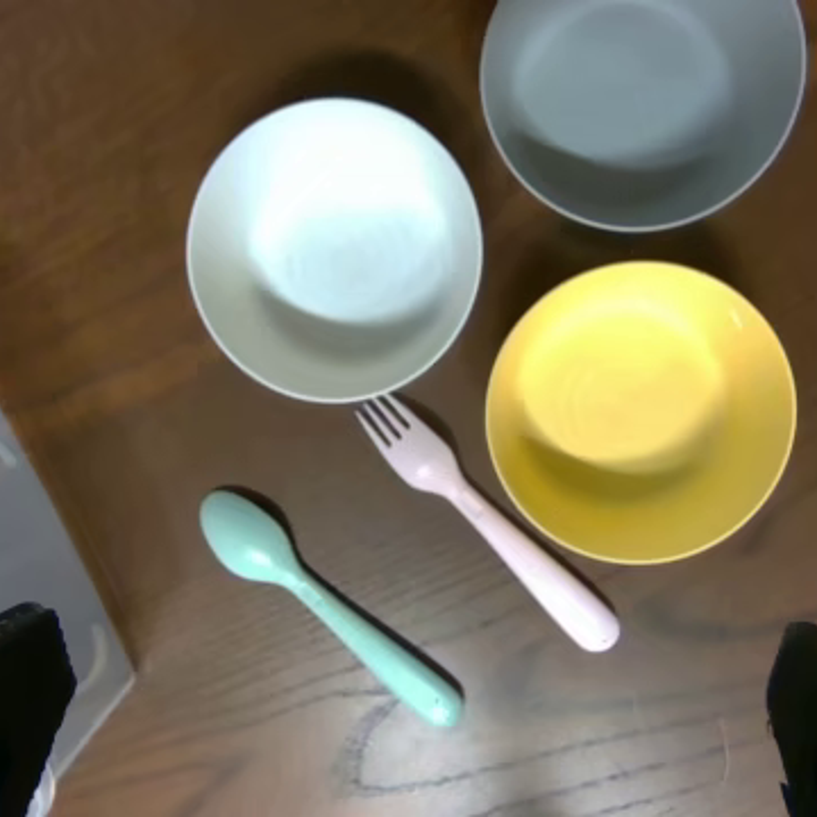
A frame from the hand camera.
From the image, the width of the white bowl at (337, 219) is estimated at 0.119 m.
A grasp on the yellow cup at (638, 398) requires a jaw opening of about 0.120 m.
